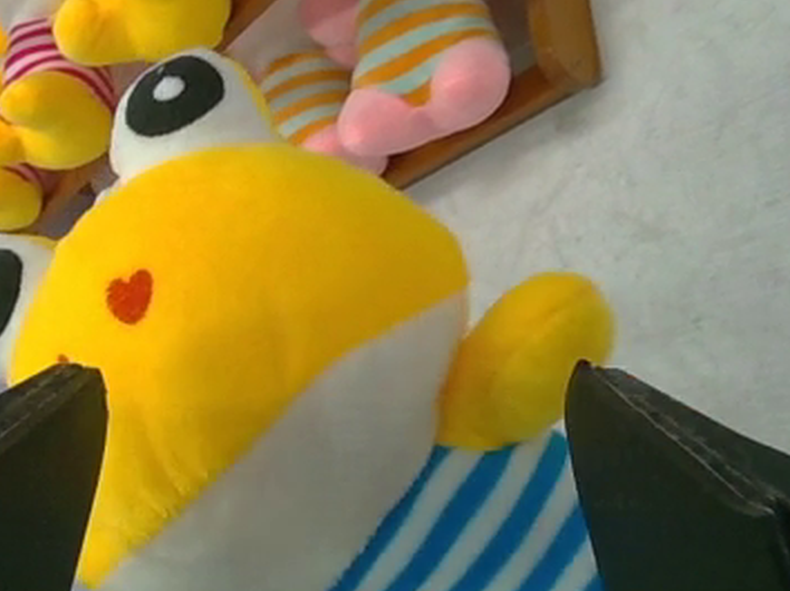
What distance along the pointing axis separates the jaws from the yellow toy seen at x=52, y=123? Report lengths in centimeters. 31.6 centimeters
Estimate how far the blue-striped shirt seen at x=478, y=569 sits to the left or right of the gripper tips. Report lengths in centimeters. 3.2 centimeters right
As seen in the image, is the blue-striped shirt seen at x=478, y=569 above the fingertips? no
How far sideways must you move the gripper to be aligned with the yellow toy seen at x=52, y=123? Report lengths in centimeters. 16.5 centimeters left
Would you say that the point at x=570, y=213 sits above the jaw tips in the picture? yes
